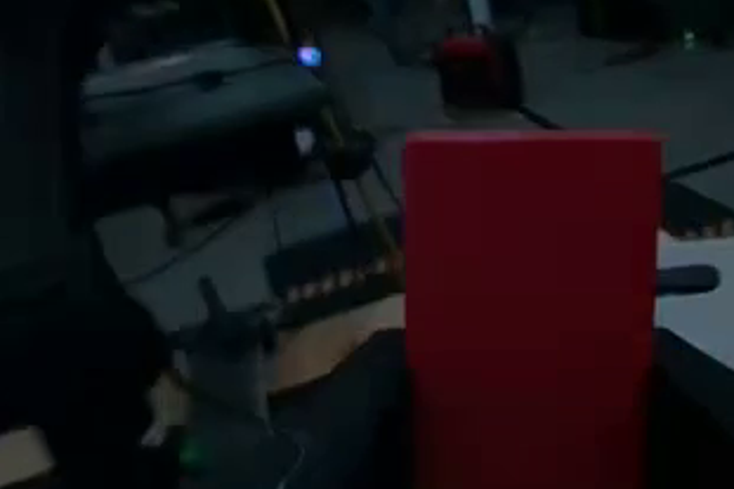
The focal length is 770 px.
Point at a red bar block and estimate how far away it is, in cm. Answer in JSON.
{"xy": [532, 357], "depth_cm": 9.1}
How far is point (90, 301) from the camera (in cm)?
36.9
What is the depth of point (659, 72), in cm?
399.6
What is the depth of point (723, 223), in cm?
247.1
